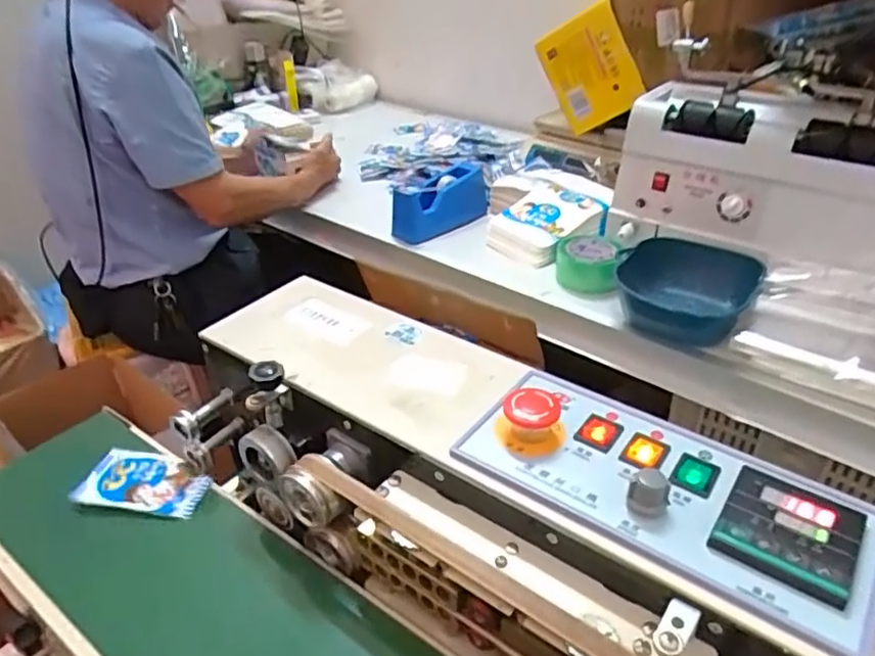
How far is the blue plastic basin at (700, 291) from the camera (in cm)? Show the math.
Edges: (616, 276), (764, 276)
Physical span ≈ 22.2 cm
Apparent span = 764 - 616 = 148 px
Focal length ≈ 640 px
Distance from the camera = focal length × physical span / apparent span = 640 × 22.2 / 148 = 96.0 cm
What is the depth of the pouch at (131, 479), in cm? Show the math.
Edges: (88, 474), (207, 492)
Physical span ≈ 10.4 cm
Apparent span = √((207 - 88)² + (492 - 474)²) = 120 px
Distance from the camera = focal length × physical span / apparent span = 640 × 10.4 / 120 = 55.5 cm
